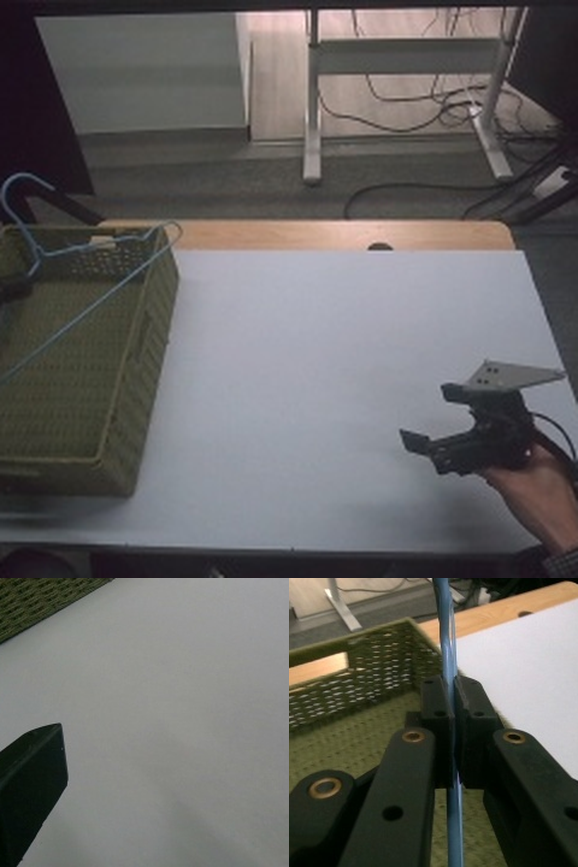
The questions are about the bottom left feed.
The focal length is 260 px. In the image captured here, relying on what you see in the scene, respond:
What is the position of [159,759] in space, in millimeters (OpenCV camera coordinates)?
(13, 30, 215)

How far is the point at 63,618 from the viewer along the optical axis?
37.7 centimetres

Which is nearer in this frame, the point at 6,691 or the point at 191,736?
the point at 191,736

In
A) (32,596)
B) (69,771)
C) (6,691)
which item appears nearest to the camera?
(69,771)

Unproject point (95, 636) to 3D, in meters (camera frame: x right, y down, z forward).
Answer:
(-0.061, -0.109, 0.335)

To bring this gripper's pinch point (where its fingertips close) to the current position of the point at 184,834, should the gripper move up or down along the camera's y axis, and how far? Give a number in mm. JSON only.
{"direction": "down", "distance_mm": 70}

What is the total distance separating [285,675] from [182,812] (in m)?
0.158

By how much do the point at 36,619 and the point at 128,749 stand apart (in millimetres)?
267

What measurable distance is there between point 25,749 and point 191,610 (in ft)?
0.998

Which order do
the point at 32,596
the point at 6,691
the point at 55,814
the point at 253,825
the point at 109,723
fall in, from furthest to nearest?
the point at 32,596, the point at 6,691, the point at 109,723, the point at 55,814, the point at 253,825

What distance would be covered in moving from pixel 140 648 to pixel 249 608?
138 mm

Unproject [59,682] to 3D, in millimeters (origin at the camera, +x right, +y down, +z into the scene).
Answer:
(-94, -45, 299)

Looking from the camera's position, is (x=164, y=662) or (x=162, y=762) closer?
(x=162, y=762)

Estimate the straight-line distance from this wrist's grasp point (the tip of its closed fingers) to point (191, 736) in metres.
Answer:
0.111

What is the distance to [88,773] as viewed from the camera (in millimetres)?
223

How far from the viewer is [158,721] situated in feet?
0.779

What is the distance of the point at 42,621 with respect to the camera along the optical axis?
0.384 meters

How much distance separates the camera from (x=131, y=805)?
198 millimetres

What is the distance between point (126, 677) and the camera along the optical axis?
0.280 meters

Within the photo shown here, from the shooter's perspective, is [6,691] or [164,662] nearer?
[164,662]

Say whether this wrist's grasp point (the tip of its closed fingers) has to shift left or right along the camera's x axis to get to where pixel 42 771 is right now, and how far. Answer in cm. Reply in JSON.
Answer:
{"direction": "left", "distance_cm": 4.6}

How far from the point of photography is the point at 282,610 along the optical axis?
287 mm

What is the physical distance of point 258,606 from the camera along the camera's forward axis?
30.0 cm

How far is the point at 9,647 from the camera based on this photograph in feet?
1.193

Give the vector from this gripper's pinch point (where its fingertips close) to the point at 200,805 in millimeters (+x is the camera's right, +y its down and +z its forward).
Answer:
(24, 54, 74)

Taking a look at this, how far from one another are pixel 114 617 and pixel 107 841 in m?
0.278

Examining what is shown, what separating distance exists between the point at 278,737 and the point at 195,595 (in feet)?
0.760
